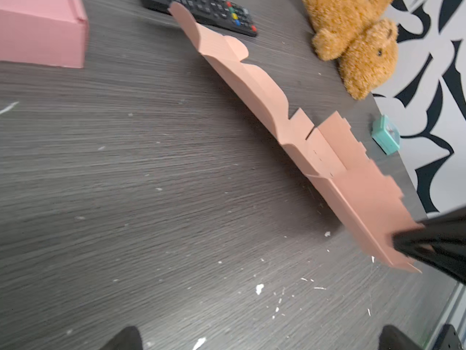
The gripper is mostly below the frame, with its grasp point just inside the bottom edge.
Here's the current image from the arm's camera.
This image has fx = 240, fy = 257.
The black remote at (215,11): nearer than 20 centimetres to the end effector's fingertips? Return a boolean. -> False
